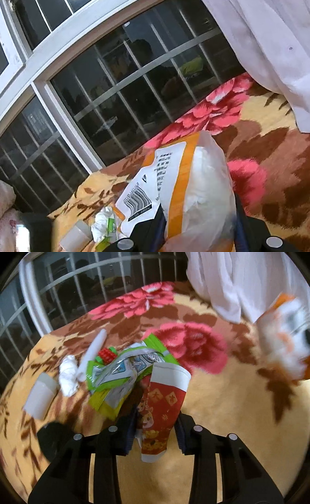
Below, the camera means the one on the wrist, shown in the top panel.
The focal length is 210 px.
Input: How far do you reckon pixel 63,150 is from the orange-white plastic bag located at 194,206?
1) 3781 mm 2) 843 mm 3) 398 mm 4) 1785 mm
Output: 2) 843 mm
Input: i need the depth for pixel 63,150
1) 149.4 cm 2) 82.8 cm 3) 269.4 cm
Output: 2) 82.8 cm
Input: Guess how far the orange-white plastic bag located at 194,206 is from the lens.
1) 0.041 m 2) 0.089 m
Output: 2) 0.089 m
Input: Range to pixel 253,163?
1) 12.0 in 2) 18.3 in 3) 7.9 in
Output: 1) 12.0 in
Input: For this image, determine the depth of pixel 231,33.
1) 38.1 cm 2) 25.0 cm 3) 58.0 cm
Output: 1) 38.1 cm
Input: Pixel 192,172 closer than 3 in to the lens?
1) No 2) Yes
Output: 1) No
